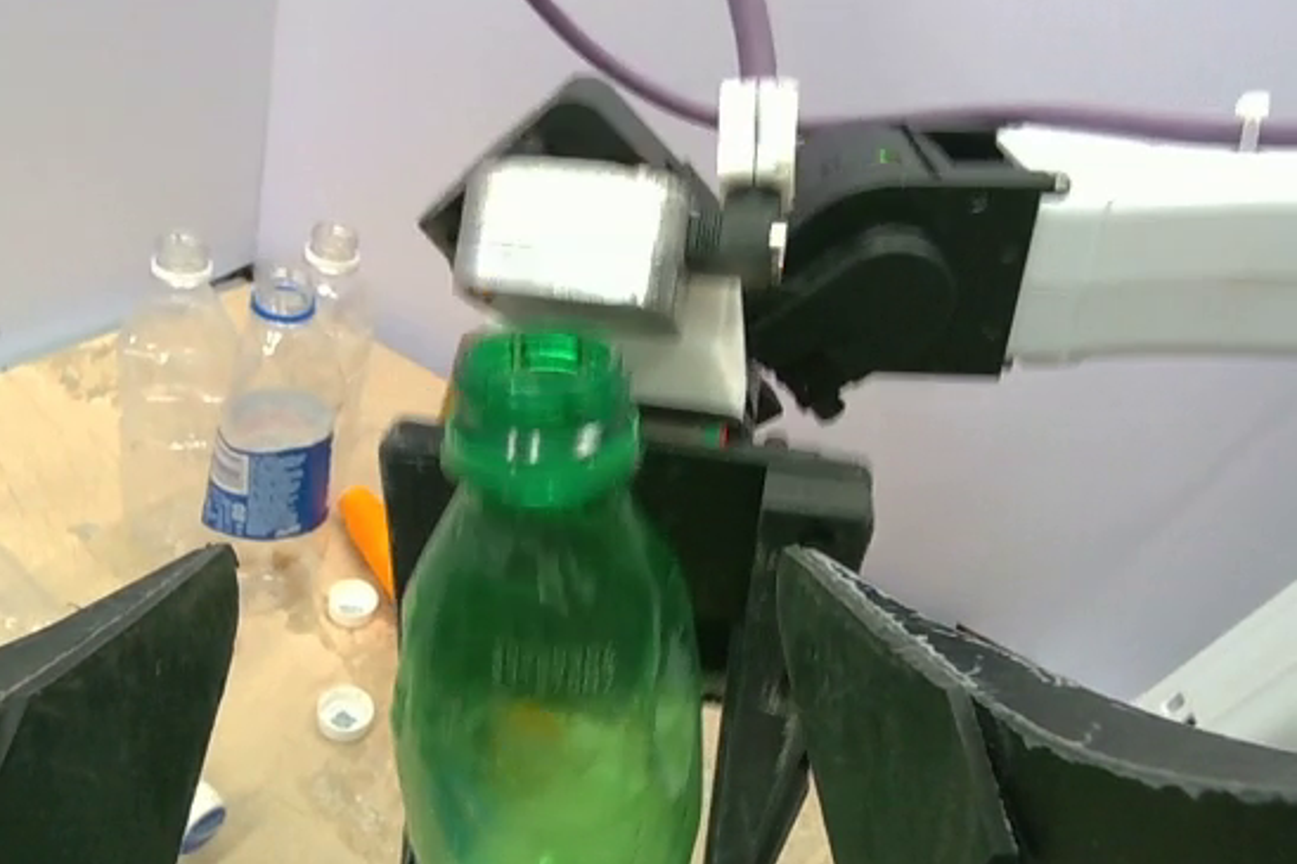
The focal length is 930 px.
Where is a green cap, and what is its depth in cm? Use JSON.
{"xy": [543, 432], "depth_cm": 13.2}
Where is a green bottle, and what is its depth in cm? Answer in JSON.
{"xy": [547, 706], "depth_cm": 14.2}
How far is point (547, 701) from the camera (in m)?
0.142
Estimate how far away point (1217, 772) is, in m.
0.063
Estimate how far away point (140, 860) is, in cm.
11.3
